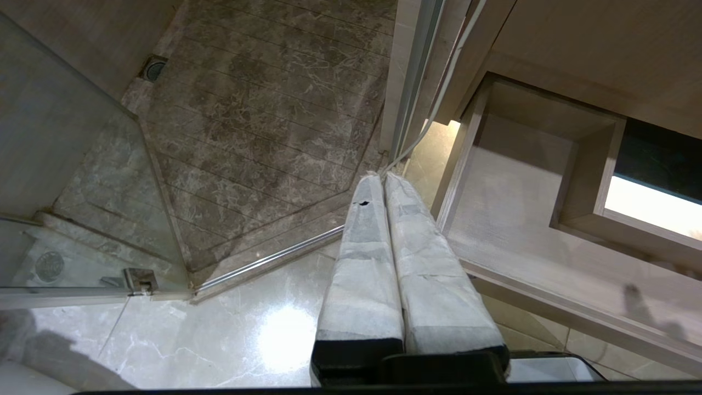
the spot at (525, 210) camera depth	77.7 cm
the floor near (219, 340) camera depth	92.3 cm
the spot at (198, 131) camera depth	104.1 cm
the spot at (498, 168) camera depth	79.6 cm
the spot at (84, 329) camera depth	92.3 cm
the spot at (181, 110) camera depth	105.8 cm
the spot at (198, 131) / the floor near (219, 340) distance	59.1 cm
